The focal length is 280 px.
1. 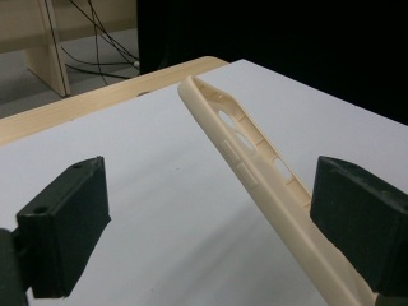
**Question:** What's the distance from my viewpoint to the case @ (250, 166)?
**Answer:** Roughly 141 mm.

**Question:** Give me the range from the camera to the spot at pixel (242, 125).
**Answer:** Roughly 225 mm.

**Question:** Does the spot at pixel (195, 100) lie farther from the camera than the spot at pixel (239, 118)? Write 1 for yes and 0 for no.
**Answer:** 0

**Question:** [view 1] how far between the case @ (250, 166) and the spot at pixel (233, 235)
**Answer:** Roughly 145 mm.

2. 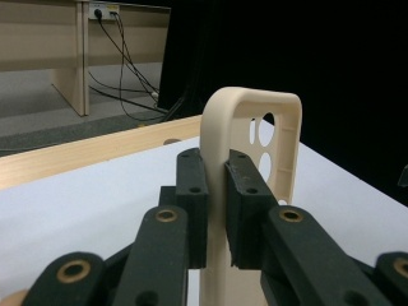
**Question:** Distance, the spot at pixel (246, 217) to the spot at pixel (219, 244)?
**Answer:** Roughly 28 mm.

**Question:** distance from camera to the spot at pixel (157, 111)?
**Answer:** Roughly 1937 mm.

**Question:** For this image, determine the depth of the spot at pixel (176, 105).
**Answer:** Roughly 1588 mm.

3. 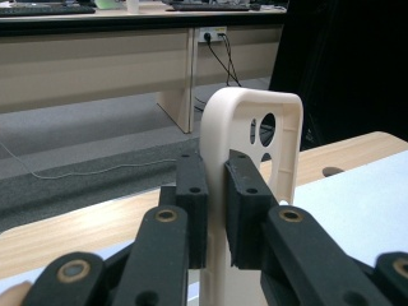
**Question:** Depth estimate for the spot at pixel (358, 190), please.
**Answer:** Roughly 453 mm.

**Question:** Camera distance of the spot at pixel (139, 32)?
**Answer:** Roughly 1375 mm.

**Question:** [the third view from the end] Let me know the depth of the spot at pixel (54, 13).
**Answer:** Roughly 1361 mm.

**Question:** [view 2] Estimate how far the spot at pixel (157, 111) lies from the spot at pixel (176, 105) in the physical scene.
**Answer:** Roughly 389 mm.

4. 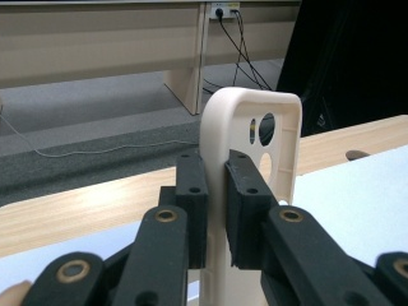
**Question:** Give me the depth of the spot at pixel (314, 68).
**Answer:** Roughly 1380 mm.

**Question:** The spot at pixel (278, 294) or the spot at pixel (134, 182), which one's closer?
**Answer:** The spot at pixel (278, 294).

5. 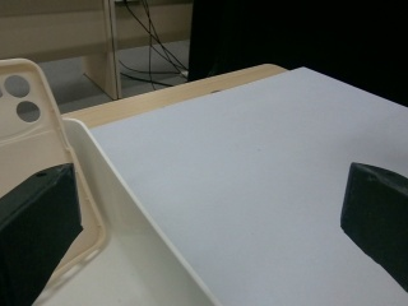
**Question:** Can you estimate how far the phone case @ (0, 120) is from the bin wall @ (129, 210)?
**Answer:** Roughly 118 mm.

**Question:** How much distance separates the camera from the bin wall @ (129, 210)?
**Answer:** Roughly 185 mm.

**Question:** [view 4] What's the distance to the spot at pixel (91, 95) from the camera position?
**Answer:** Roughly 1941 mm.

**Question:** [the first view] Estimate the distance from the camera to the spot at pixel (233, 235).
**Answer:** Roughly 266 mm.

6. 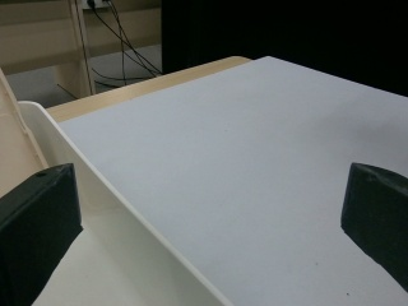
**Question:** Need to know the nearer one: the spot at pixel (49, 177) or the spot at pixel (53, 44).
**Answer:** The spot at pixel (49, 177).

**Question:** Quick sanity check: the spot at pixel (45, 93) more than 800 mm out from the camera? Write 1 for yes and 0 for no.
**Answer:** 1

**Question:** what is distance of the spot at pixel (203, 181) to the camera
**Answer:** Roughly 304 mm.

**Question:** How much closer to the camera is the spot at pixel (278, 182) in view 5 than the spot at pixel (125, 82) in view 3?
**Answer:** 1143 mm.

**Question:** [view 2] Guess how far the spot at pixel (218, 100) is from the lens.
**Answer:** Roughly 104 mm.

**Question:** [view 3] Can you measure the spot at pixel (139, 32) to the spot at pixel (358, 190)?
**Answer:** Roughly 1274 mm.

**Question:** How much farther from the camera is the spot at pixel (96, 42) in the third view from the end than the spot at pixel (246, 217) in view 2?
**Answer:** 1223 mm.

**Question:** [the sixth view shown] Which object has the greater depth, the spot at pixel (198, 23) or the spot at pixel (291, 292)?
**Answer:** The spot at pixel (198, 23).

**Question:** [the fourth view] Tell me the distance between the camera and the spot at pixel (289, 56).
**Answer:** Roughly 1377 mm.

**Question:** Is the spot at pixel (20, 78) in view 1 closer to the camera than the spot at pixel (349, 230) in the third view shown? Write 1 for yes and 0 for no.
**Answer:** 0

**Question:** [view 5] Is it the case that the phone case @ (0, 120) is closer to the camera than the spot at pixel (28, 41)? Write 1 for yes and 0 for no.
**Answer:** 1

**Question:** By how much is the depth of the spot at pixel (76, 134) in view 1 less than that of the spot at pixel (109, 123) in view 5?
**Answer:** 88 mm.

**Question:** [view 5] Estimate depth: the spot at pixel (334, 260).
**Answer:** Roughly 261 mm.

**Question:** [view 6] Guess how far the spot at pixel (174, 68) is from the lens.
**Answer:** Roughly 1592 mm.

